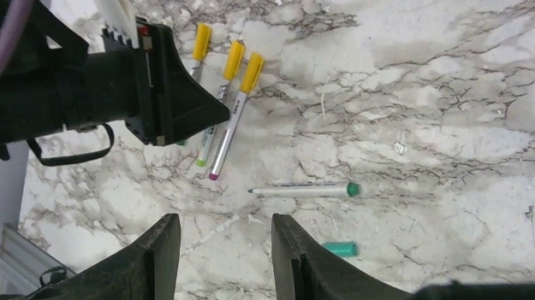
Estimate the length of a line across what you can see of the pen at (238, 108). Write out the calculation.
Real span ≈ 13.9 cm
Opposite edges: (213, 179), (259, 55)
Span in the image = √((259 − 213)² + (179 − 55)²) = 132 px
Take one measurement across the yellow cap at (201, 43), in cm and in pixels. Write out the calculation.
Real span ≈ 4.0 cm
Opposite edges: (198, 60), (205, 25)
Span in the image = √((205 − 198)² + (60 − 25)²) = 36 px
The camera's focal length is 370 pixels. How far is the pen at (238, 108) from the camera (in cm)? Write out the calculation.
Distance = focal length × real span / span in the image = 370 × 13.9 / 132 = 39.0 cm
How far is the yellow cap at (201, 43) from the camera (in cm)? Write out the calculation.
Distance = focal length × real span / span in the image = 370 × 4.0 / 36 = 41.1 cm
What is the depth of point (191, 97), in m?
0.336
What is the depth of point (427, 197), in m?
0.292
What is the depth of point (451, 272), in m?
0.281
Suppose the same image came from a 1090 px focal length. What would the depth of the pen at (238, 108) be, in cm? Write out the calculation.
Distance = focal length × real span / span in the image = 1090 × 13.9 / 132 = 114.8 cm
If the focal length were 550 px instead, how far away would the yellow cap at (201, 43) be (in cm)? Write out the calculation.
Distance = focal length × real span / span in the image = 550 × 4.0 / 36 = 61.1 cm
